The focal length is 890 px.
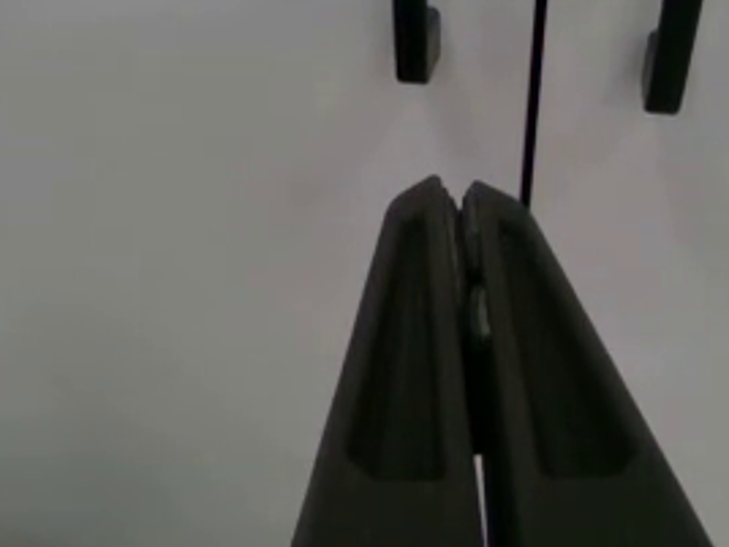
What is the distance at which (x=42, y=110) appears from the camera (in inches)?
13.70

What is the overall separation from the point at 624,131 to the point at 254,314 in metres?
0.18

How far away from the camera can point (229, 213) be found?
1.188ft

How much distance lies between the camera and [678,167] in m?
0.31

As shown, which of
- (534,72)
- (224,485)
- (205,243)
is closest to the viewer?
(534,72)

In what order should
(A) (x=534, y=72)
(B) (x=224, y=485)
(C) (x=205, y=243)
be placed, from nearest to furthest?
(A) (x=534, y=72) → (C) (x=205, y=243) → (B) (x=224, y=485)

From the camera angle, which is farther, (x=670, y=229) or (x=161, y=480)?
(x=161, y=480)

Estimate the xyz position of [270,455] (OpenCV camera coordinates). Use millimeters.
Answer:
(-50, 96, 466)

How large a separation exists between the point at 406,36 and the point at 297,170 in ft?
0.29

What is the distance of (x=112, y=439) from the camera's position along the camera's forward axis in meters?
0.49

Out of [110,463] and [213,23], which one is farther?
[110,463]

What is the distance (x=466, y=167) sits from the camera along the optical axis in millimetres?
323

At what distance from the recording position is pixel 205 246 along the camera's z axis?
37.8 centimetres

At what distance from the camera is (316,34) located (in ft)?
0.98

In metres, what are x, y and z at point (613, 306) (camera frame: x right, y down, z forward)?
(0.100, 0.013, 0.354)

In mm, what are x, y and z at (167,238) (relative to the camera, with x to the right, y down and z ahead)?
(-86, -15, 379)

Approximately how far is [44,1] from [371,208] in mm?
141

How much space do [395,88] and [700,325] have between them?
0.517 ft

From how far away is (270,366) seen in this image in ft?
1.38

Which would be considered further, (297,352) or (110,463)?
(110,463)

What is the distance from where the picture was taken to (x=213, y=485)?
19.55 inches

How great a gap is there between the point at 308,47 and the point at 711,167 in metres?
0.15

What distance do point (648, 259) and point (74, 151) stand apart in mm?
233
